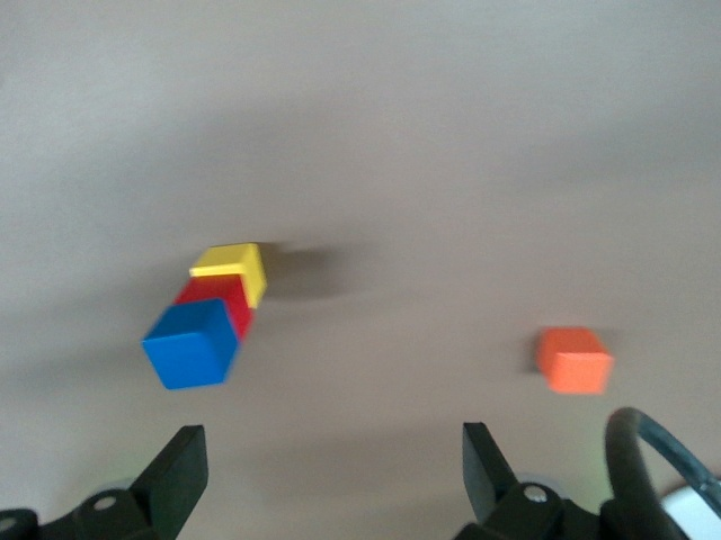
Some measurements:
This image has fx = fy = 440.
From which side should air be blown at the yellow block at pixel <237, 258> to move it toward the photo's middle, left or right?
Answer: left
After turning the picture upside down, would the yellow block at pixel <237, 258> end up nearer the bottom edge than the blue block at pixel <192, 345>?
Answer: yes
